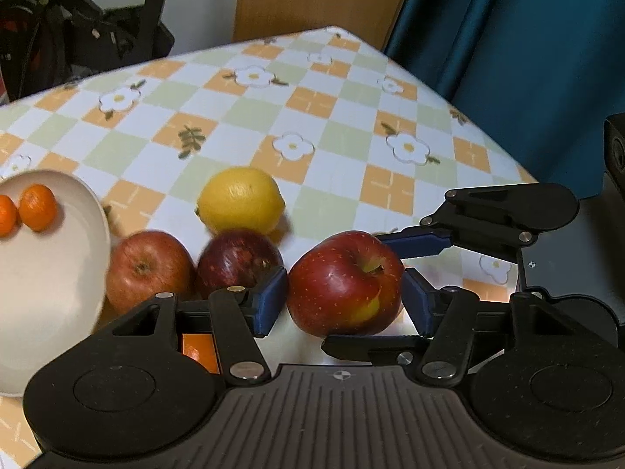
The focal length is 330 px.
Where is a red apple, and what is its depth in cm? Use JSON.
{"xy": [345, 286], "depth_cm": 14.7}
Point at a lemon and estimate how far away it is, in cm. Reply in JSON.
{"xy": [240, 201], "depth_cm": 21.1}
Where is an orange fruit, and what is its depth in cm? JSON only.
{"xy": [199, 351], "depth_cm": 15.9}
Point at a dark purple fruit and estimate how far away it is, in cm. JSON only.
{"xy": [238, 264], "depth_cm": 17.8}
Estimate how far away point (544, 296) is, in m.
0.129
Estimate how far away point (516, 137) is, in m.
0.463
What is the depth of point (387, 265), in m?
0.162
